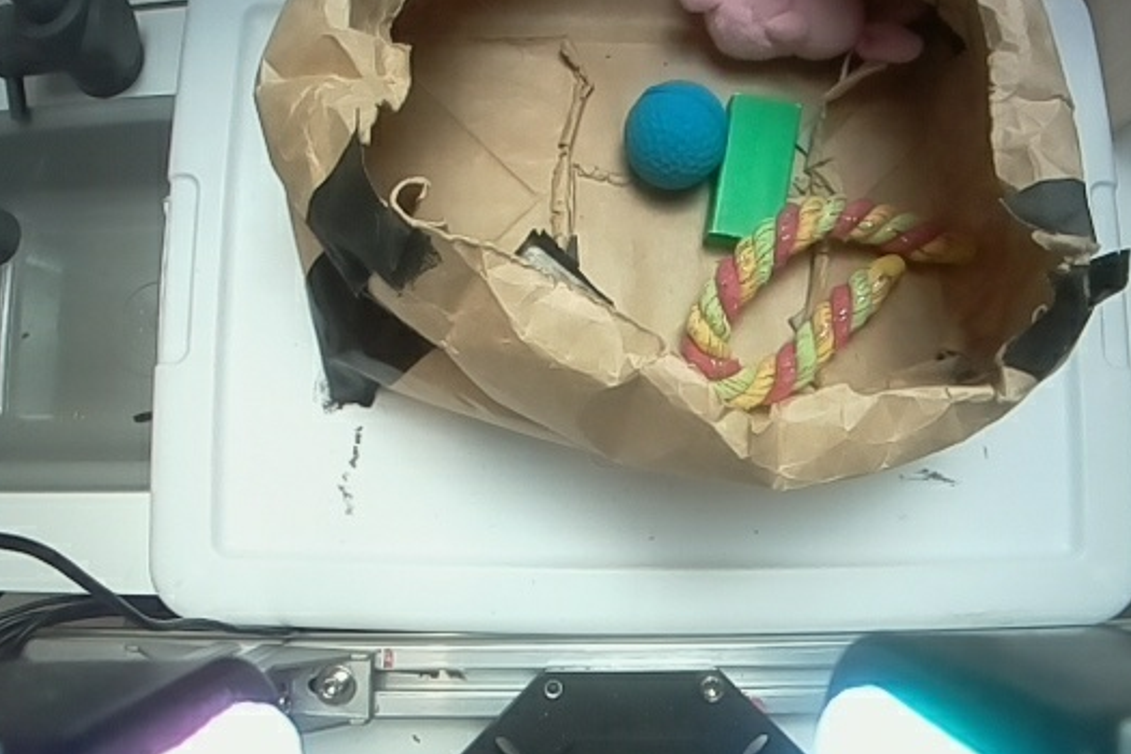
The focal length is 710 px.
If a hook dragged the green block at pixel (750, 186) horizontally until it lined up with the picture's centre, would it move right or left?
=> left
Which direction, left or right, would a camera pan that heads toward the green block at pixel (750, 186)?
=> right
